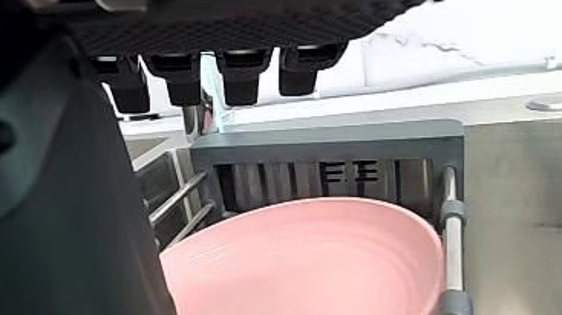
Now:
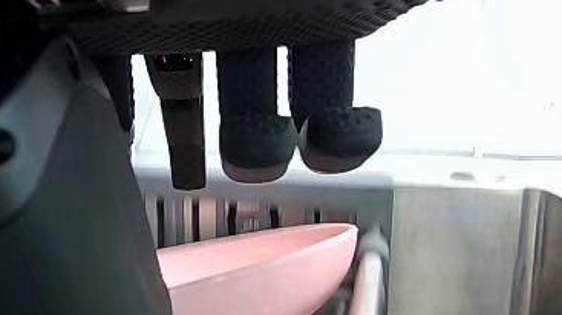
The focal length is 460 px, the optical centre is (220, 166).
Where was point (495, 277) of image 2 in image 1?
out of view
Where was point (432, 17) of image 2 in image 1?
out of view
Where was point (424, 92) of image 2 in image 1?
[497, 13]
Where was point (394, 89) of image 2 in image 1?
[466, 14]
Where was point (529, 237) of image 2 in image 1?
out of view
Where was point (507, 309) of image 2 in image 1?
out of view
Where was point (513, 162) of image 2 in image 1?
out of view
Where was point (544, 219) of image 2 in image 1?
out of view
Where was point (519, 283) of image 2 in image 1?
out of view
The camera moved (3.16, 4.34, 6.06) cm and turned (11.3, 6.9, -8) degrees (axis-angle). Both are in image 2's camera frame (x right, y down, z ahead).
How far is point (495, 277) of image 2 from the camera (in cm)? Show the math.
Same point in image 1: out of view, so can't triangulate
Depth by eye ≈ 23.6 cm
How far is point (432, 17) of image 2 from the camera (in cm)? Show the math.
Same point in image 1: out of view, so can't triangulate
Depth by eye ≈ 38.2 cm
